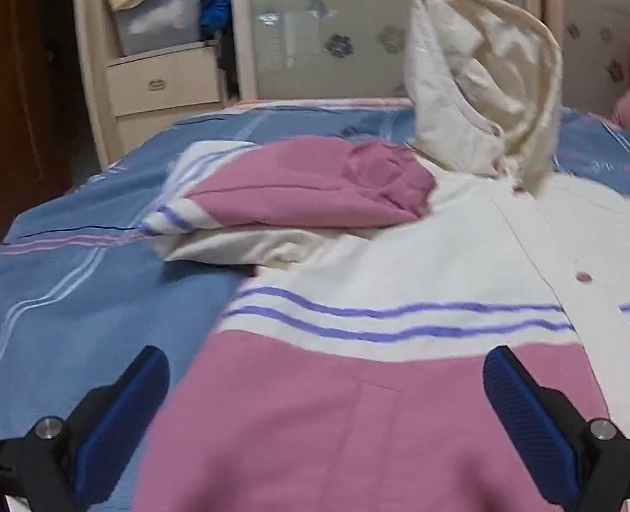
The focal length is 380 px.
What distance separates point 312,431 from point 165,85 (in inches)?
51.53

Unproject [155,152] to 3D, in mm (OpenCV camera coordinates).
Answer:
(-322, -204, 702)

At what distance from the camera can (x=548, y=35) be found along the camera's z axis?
0.395 meters

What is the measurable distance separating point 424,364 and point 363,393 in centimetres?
4.2

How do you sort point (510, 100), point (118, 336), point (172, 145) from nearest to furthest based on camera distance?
point (118, 336) < point (510, 100) < point (172, 145)

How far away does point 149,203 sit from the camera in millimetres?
455

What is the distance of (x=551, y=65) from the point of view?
1.351ft

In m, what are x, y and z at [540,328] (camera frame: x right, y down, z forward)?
(0.152, 0.051, 0.224)

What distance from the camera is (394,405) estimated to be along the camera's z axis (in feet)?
0.612

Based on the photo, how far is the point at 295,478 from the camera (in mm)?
153

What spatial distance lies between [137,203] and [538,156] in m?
0.534

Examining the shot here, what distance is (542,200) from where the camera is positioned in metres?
0.404

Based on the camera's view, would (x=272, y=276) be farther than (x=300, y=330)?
Yes

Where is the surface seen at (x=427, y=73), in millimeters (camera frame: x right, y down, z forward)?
(146, -236, 441)

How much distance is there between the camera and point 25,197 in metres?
1.638

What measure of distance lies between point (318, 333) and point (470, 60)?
1.531ft

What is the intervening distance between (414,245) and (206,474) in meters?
0.244

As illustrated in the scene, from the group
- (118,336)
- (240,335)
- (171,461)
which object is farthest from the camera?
(118,336)

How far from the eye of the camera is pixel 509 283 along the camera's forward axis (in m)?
0.273

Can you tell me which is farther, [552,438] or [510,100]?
[510,100]

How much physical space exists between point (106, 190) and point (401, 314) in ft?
1.529

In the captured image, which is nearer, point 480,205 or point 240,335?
point 240,335

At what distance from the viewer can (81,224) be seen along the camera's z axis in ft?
1.372
